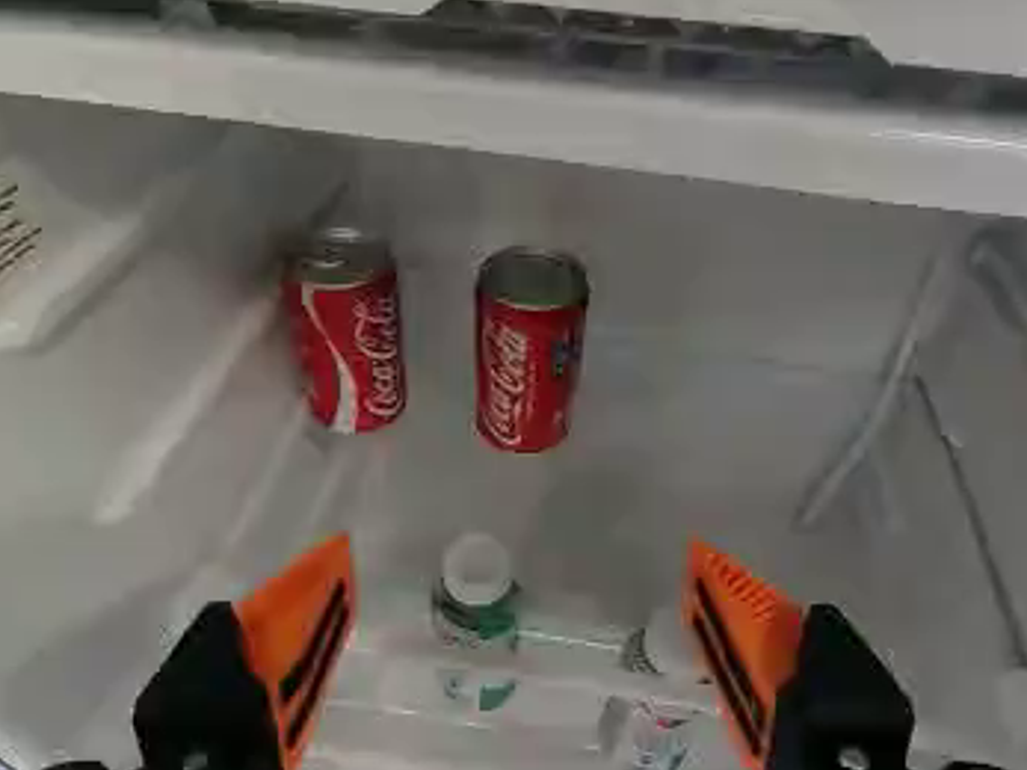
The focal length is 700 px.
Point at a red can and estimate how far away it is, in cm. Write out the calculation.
Position in the image: (534, 291)
Edges: (532, 250), (532, 451)
Span in pixels = 451 − 250 = 201 px
Real span ≈ 11.0 cm
Distance = focal length × real span / span in pixels = 700 × 11.0 / 201 = 38.3 cm
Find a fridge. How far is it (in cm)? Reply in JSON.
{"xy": [954, 84], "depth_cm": 13.6}
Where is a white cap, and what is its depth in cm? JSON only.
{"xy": [475, 573], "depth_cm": 39.2}
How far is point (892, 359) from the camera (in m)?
0.473
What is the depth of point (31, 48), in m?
0.153
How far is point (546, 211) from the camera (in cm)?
44.1
